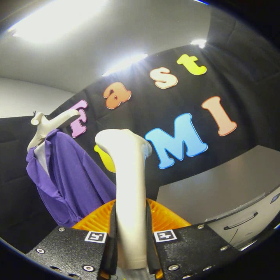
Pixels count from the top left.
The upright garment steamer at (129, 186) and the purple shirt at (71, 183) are 12.3 inches apart.
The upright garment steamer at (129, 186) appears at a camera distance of 4.7 inches.
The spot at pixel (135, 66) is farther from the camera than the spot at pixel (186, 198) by 21.4 inches.
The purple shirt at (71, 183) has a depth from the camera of 13.2 inches.
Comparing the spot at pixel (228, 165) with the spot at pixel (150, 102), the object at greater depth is the spot at pixel (150, 102).
